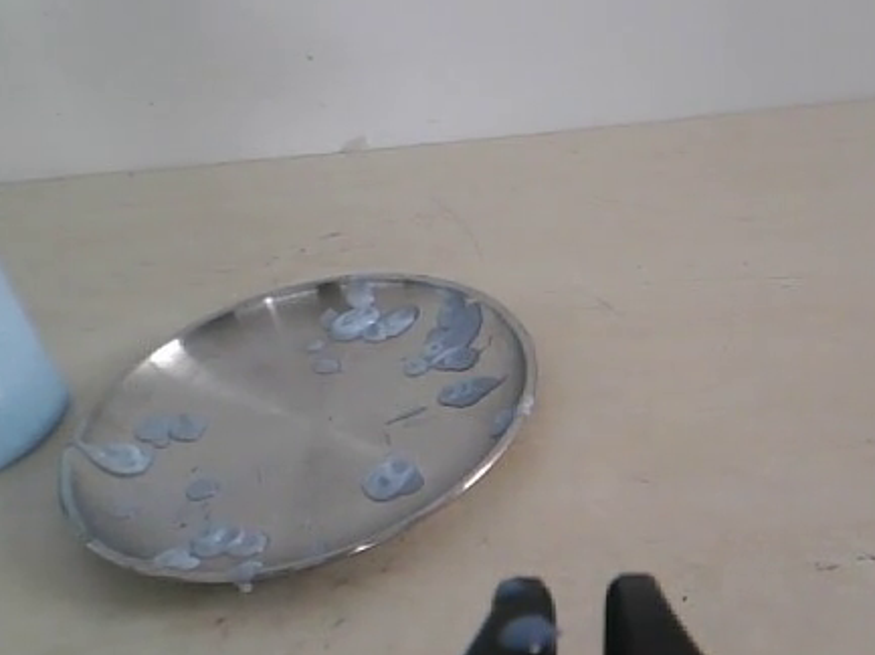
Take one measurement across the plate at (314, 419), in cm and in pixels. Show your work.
Real span ≈ 18.7 cm
Edges: (60, 501), (533, 354)
Span in the image = sqrt((533 - 60)^2 + (501 - 354)^2) = 495 px
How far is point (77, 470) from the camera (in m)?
0.395
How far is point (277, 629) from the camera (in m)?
0.331
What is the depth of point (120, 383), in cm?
44.6
